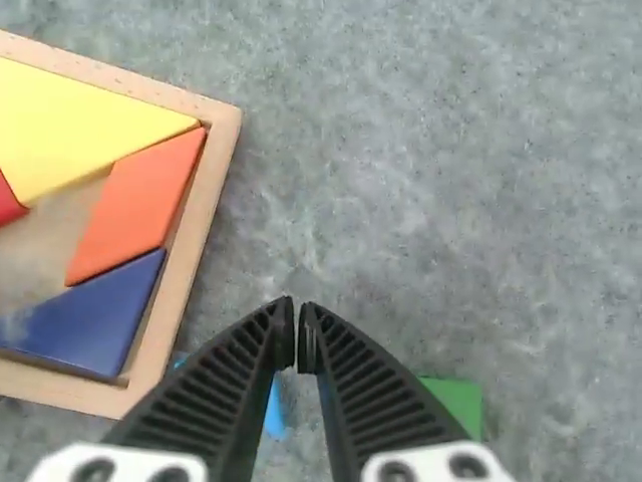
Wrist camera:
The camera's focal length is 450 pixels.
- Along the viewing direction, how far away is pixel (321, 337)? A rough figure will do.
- The camera is 11 centimetres from pixel (321, 337).
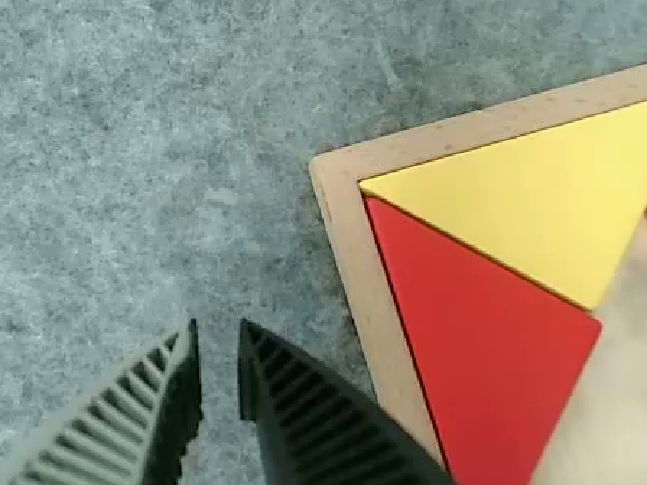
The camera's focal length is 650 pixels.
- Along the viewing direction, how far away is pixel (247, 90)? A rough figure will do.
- The camera is 18 centimetres from pixel (247, 90).
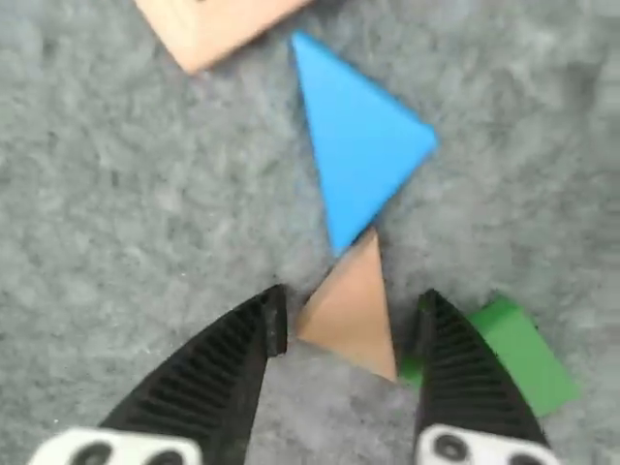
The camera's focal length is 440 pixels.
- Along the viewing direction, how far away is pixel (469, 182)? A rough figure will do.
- The camera is 10 centimetres from pixel (469, 182).
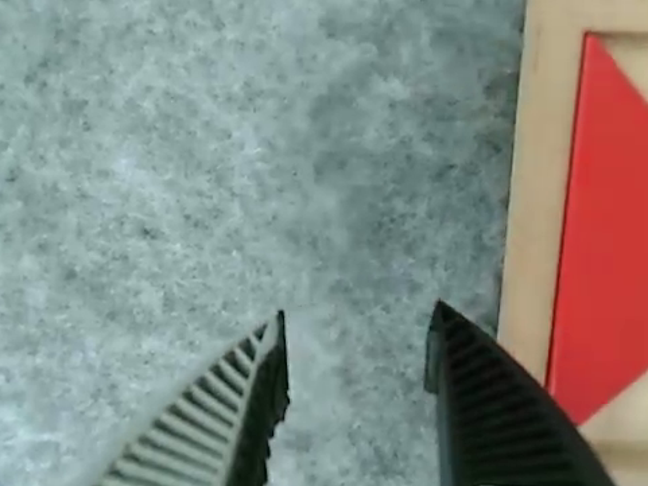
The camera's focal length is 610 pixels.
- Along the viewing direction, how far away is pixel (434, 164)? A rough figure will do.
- The camera is 14 centimetres from pixel (434, 164).
